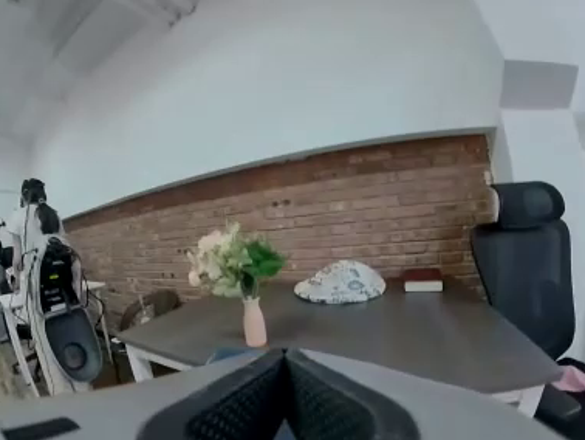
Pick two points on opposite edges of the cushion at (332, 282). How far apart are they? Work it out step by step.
True size ≈ 41.7 cm
Edge pixels: (295, 285), (383, 278)
Size in the image = sqrt((383 - 295)^2 + (285 - 278)^2) = 88 px
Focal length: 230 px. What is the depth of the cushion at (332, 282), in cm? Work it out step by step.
Distance from the camera = focal length * true size / size in the image = 230 * 41.7 / 88 = 109.0 cm
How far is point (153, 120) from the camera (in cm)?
145.8
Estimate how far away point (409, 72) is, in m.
0.868
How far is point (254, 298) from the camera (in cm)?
60.8
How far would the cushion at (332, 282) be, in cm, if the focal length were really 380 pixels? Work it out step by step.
Distance from the camera = focal length * true size / size in the image = 380 * 41.7 / 88 = 180.1 cm
